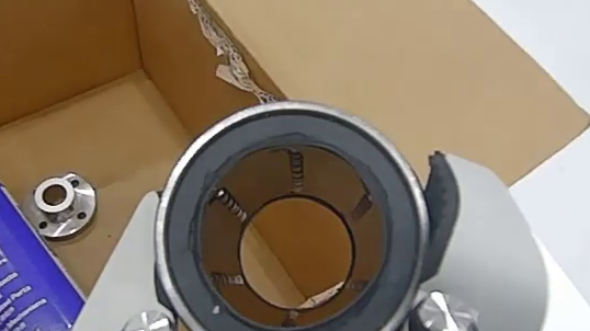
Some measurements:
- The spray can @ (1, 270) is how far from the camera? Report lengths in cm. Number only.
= 32.7
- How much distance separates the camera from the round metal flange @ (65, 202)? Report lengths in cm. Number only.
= 39.6
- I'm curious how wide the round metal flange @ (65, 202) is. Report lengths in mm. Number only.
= 43
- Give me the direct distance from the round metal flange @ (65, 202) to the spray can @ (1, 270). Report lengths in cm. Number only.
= 8.3
